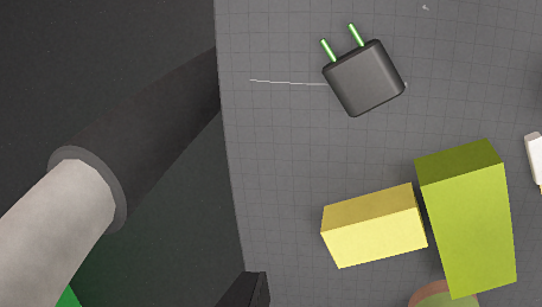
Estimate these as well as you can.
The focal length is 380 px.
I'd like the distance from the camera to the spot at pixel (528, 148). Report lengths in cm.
21.3 cm.
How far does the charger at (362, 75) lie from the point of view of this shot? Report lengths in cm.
21.3 cm.
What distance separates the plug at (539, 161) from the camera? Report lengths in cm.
21.3 cm.
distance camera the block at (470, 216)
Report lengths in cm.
21.6 cm.
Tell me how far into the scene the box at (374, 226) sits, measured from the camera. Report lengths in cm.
23.8 cm.
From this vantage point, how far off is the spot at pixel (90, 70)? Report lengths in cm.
108.1 cm.
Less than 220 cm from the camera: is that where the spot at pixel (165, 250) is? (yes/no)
Yes.
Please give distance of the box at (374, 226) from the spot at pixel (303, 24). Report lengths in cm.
13.9 cm.
